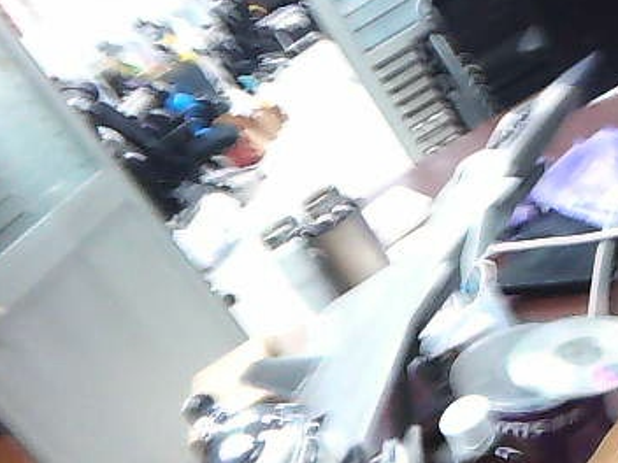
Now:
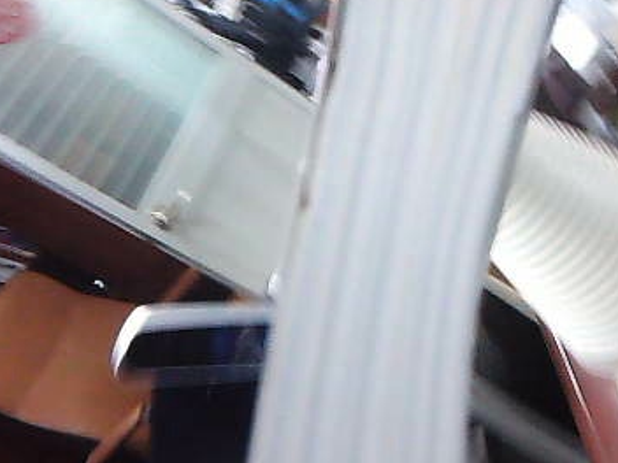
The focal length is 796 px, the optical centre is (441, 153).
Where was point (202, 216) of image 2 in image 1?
[3, 337]
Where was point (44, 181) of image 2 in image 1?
out of view
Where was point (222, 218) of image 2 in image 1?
[26, 343]
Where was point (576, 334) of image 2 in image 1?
out of view
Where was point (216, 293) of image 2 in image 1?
out of view
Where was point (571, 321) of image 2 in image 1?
out of view
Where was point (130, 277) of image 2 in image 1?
out of view
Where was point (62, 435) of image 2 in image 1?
out of view
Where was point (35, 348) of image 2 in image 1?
out of view
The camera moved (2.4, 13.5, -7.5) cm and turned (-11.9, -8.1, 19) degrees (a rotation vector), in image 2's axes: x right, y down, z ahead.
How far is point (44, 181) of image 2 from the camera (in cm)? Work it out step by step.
Match in image 1: out of view, so can't triangulate
Depth by eye ≈ 223.0 cm
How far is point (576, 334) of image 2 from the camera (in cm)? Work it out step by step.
Match in image 1: out of view, so can't triangulate
Depth by eye ≈ 62.6 cm
